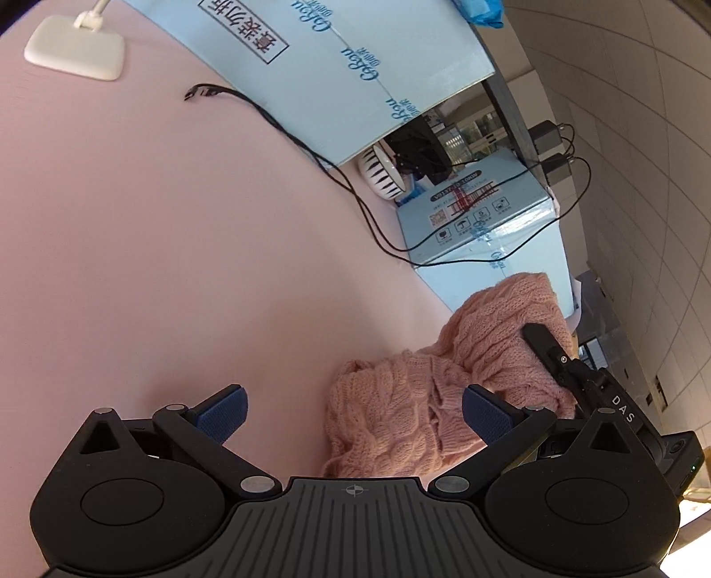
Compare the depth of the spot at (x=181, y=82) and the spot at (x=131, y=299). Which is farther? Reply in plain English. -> The spot at (x=181, y=82) is the farther one.
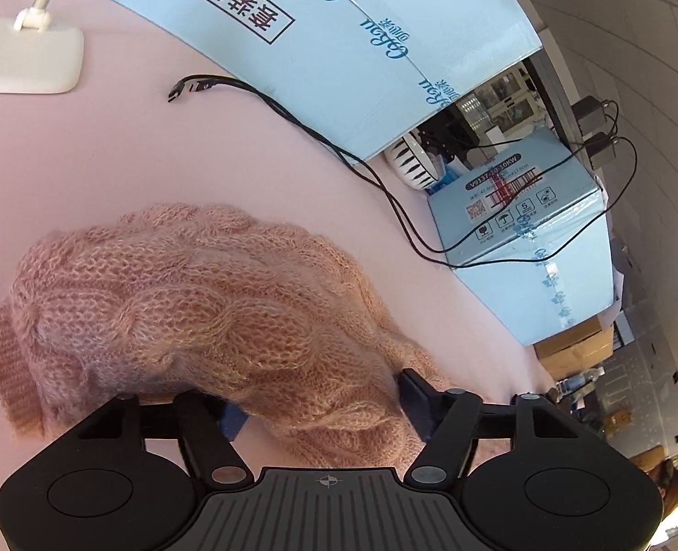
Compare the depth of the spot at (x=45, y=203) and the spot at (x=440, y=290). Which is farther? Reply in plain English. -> The spot at (x=440, y=290) is the farther one.
